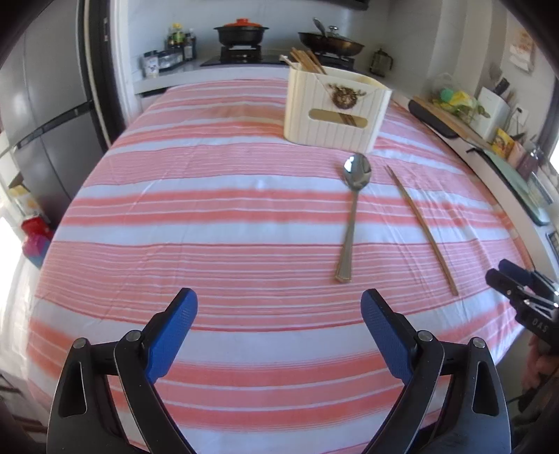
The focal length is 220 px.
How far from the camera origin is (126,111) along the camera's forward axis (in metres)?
0.551

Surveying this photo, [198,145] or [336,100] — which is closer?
[336,100]

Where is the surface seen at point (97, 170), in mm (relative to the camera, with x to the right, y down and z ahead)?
(-310, -105, 265)

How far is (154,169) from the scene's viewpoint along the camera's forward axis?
267mm

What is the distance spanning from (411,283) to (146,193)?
32.3 cm

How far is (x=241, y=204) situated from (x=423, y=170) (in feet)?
1.130

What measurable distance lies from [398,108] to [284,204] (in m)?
0.745

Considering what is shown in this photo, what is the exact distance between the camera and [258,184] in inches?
10.18

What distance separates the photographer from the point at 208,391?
0.381 ft

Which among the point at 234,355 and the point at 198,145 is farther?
the point at 198,145

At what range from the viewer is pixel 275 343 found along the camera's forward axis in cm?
14.7

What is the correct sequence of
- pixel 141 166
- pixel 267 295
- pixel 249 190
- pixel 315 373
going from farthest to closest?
pixel 141 166 > pixel 249 190 > pixel 267 295 > pixel 315 373

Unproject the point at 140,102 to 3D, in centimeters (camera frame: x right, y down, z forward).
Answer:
(-52.8, -49.2, 59.4)

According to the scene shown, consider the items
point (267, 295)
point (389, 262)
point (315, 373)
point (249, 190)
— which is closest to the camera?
point (315, 373)

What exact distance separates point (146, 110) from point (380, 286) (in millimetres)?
637

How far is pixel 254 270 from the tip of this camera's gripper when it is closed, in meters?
0.059

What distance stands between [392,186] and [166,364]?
0.333 m

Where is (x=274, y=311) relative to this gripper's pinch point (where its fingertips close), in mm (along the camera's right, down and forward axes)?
(-2, 29, 33)

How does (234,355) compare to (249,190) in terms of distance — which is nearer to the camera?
(234,355)

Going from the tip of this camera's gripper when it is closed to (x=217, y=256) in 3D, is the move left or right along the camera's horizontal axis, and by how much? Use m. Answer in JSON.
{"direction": "left", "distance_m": 0.055}

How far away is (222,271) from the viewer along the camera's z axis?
18.3 cm

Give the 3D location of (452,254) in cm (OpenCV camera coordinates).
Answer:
(23.2, 3.1, 21.6)

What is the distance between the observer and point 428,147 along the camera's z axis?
0.421m

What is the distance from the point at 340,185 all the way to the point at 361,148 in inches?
4.47

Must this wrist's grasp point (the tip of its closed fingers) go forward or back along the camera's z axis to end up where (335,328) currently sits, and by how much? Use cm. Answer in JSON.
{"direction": "forward", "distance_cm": 2.7}

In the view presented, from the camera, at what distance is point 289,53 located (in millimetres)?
943

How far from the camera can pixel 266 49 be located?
0.914 metres
